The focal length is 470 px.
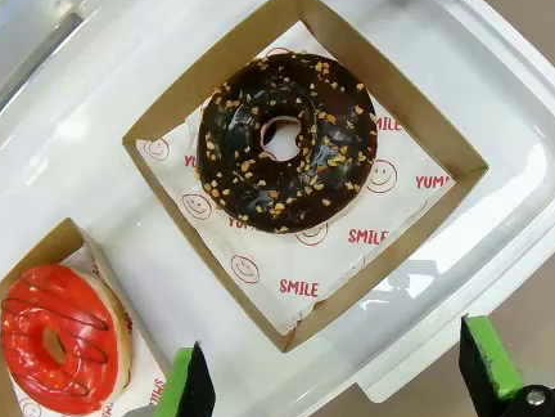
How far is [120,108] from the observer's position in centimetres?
28.2

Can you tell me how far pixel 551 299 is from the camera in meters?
0.215

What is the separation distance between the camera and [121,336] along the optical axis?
24.2cm

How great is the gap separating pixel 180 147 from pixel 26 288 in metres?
0.123

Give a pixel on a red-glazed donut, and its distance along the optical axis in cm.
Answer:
(58, 337), 25.4 cm

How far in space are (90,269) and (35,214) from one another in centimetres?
7.0

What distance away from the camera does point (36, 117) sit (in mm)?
301

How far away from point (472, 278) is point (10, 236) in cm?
29.7

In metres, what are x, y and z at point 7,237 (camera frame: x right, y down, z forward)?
(-0.195, 0.022, 0.296)

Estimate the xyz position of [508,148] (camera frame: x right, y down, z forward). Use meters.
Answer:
(0.118, -0.030, 0.216)

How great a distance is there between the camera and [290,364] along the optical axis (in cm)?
23.2

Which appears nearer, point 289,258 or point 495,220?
point 495,220

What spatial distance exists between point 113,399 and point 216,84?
193mm

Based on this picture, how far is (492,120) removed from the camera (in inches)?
8.64

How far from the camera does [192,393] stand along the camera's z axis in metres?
0.132

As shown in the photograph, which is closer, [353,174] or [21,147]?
[353,174]

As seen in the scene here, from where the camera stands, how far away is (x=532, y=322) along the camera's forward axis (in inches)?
8.53

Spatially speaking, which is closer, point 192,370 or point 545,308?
point 192,370
